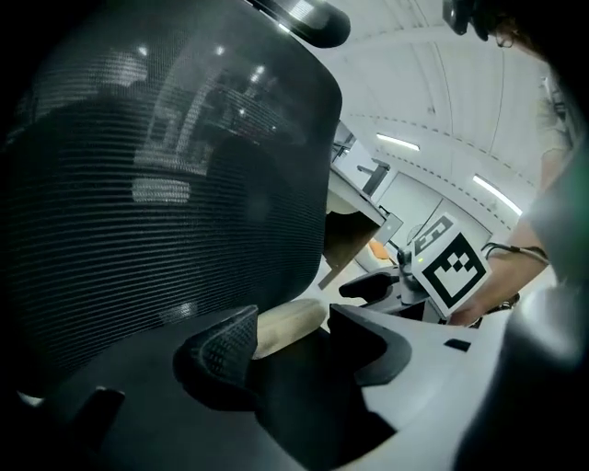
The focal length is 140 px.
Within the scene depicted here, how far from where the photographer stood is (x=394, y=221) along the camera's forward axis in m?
2.663

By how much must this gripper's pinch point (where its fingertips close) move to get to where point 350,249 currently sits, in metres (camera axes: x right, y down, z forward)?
(0.418, 0.049, 0.909)

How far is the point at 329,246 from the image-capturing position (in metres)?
1.154

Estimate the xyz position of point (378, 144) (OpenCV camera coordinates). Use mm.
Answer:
(2846, -3106, 3775)

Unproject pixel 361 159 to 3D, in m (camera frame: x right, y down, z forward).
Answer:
(2.587, -2.990, 4.689)

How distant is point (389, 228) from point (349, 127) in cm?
337.0

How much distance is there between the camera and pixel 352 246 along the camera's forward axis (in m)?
1.005

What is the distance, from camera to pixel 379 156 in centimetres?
420.6

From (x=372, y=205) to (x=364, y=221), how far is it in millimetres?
375

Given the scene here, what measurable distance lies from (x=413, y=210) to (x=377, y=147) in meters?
2.498

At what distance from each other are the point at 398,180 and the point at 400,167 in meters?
0.465

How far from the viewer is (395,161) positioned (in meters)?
3.827

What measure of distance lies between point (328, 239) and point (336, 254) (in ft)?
0.478

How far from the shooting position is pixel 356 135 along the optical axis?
12.396 feet

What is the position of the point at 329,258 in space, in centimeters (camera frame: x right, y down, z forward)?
(29.1, 19.1, 114.6)

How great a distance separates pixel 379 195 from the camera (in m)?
4.237

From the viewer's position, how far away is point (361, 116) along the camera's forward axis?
2787 millimetres

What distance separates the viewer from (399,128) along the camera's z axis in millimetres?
2249

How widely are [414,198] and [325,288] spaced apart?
4.418 m
